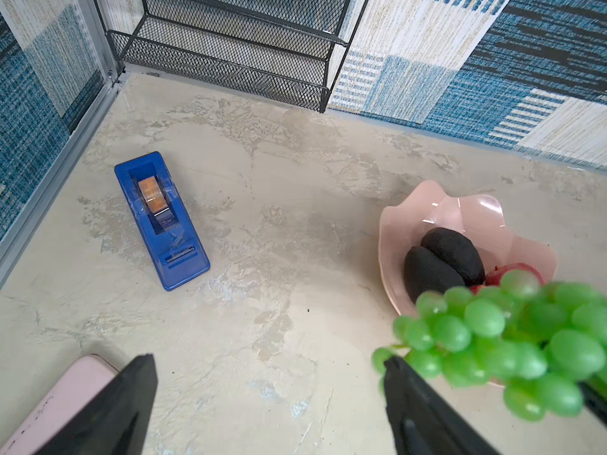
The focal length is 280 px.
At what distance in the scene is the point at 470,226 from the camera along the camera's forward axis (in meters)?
0.452

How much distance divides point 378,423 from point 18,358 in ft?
1.280

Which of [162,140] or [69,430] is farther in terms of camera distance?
[162,140]

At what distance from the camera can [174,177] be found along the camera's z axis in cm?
40.5

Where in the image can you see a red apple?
(494, 277)

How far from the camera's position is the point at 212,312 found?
13.21 inches

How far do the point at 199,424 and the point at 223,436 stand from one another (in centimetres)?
2.7

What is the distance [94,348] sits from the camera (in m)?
0.286

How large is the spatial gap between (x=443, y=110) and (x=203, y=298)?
0.560 m

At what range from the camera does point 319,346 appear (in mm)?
353

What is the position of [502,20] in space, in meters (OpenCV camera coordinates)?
(0.303, -0.300, 0.459)

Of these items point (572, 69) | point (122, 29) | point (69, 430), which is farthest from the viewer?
point (572, 69)

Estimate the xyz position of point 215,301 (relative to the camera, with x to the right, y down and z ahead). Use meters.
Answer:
(-0.112, 0.085, 0.342)

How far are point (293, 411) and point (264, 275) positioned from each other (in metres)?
0.146

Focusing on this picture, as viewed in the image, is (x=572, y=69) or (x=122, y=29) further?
(x=572, y=69)

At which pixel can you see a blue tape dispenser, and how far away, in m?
(162, 222), 0.317 m

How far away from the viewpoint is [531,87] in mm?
548

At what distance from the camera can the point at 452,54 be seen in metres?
0.502

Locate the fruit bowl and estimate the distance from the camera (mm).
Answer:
(459,213), 447 mm

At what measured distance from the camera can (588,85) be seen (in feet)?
1.781
